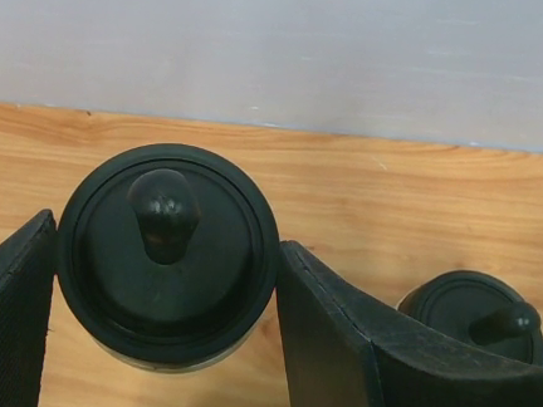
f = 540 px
Operator: quick q: the surface at (390, 391) under 5 inches from the cam? Answer yes or no.
Robot: Yes
Operator: The surface at (338, 199) — depth, in inches?
Robot: 16.2
Operator: The surface at (493, 240) and the surface at (122, 250): which of them is farther from the lens?
Robot: surface at (493, 240)
Operator: Given the surface at (469, 143) and the surface at (414, 81), return the one farther from the camera.
Robot: surface at (469, 143)
Operator: How far into the scene is the surface at (396, 265), counting from the camera, in inches?
Robot: 15.6
Operator: In three-dimensional space, how far apart are the surface at (122, 250) and the surface at (469, 143), in inches?
Robot: 14.6
